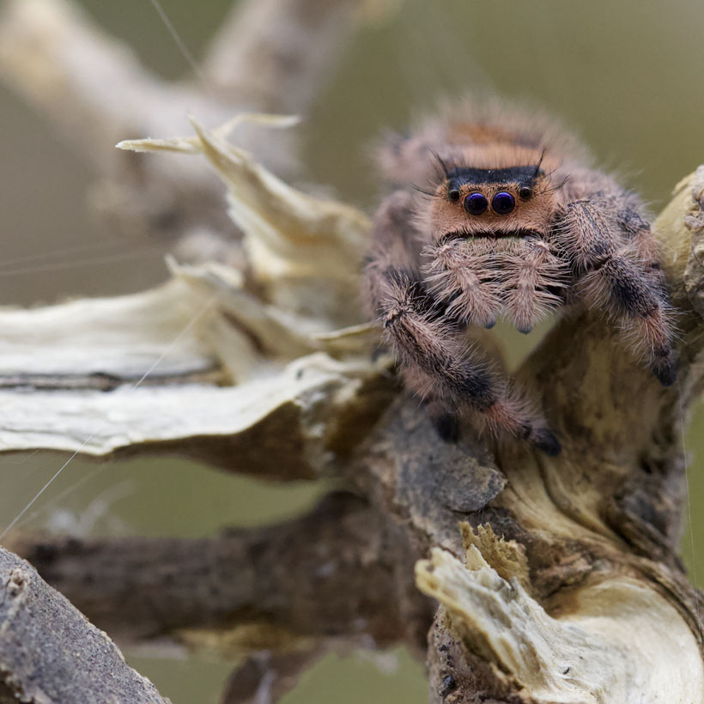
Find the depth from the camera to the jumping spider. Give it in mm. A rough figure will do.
43 millimetres
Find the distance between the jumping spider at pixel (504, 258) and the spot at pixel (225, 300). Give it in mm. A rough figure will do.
17 millimetres
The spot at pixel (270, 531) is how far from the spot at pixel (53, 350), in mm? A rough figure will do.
17 millimetres
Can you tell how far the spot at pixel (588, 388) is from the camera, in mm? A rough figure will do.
47 millimetres
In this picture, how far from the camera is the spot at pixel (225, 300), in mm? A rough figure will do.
54 millimetres
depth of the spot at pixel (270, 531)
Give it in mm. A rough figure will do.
59 millimetres
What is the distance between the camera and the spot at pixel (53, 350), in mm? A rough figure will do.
51 millimetres
